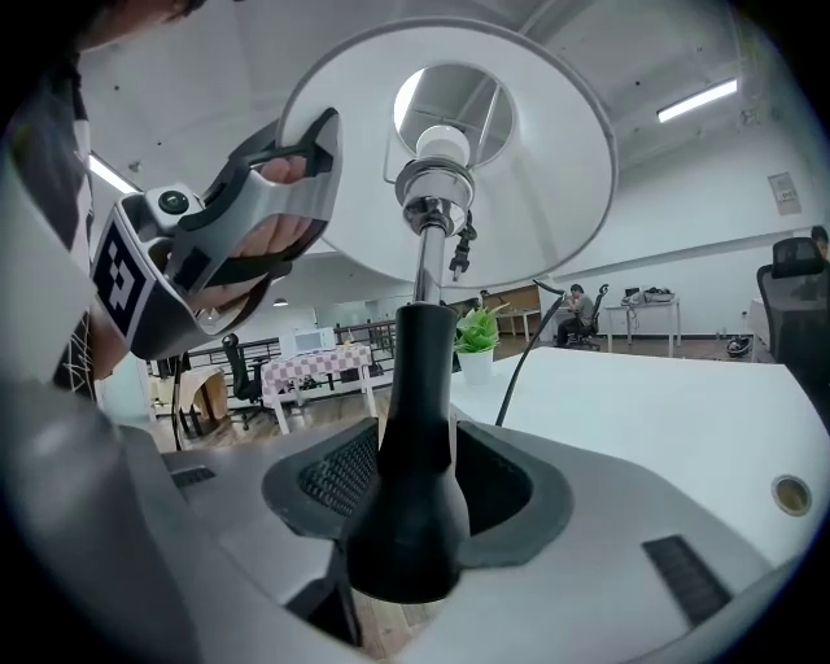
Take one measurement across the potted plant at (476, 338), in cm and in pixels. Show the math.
Real span ≈ 23.0 cm
Opposite edges: (467, 382), (483, 307)
Span in the image = √((483 − 467)² + (382 − 307)²) = 77 px
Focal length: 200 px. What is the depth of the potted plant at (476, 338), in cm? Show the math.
Depth = focal length × real span ÷ span in the image = 200 × 23.0 ÷ 77 = 59.7 cm
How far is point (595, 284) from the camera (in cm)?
316.6
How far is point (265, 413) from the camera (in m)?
2.195
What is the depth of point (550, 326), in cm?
405.4
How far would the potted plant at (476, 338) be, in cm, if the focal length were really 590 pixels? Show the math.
Depth = focal length × real span ÷ span in the image = 590 × 23.0 ÷ 77 = 176.2 cm
